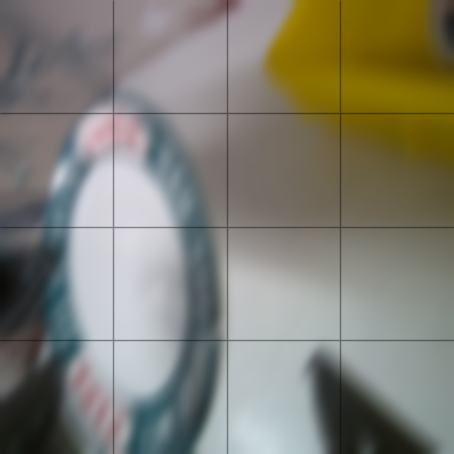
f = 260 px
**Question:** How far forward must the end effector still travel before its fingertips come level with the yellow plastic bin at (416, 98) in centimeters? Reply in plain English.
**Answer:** Along where the gripper points, the separation between its tips and the yellow plastic bin at (416, 98) is 8.1 cm.

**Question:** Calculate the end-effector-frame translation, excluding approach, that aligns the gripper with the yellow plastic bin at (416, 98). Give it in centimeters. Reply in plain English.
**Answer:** Relative to where the gripper currently aims, the yellow plastic bin at (416, 98) lies 11.9 cm right and 8.2 cm up.

